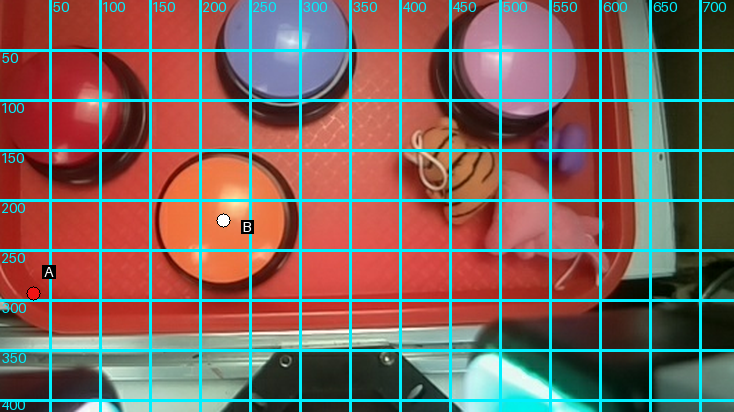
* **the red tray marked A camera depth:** 0.275 m
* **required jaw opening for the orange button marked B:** 0.079 m
